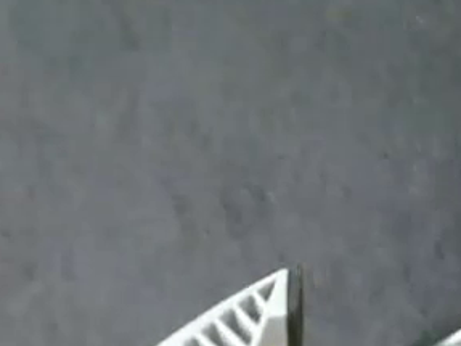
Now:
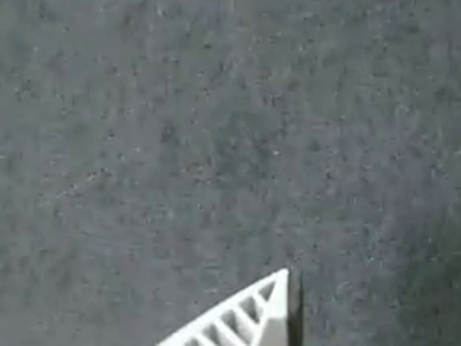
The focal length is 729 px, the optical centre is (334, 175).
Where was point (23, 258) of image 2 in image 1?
[93, 344]
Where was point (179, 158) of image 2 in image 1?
[192, 222]
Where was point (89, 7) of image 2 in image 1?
[85, 120]
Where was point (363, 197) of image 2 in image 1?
[351, 206]
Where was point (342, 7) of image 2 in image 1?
[287, 51]
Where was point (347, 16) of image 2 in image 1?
[293, 58]
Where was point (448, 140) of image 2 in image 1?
[407, 135]
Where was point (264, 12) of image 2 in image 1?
[224, 77]
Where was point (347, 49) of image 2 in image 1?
[301, 85]
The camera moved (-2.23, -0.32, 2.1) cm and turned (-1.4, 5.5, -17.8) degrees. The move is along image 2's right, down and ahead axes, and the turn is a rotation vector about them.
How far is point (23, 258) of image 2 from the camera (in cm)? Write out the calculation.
Match in image 1: (93, 344)
Lens distortion: small
Corrected for the turn = (93, 344) rotated by (1.4, -5.5, 17.8) degrees = (-25, 236)
Shift in x = -25 - 23 = -48 px
Pixels from centre = -25 - 334 = -359 px
Depth = (focal length × move right - pixels from centre × move ahead) / shift = (729 × (-2.23) - (-359) × 2.1) / (-48) = (-1625.67 - (-753.9)) / (-48) = -871.77 / (-48) = 18.2 cm
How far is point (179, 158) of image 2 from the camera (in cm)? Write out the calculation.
Match in image 1: (192, 222)
Lens distortion: small
Corrected for the turn = (192, 222) rotated by (1.4, -5.5, 17.8) degrees = (114, 148)
Shift in x = 114 - 179 = -65 px
Pixels from centre = 114 - 334 = -220 px
Depth = (focal length × move right - pixels from centre × move ahead) / shift = (729 × (-2.23) - (-220) × 2.1) / (-65) = (-1625.67 - (-462)) / (-65) = -1163.67 / (-65) = 17.9 cm
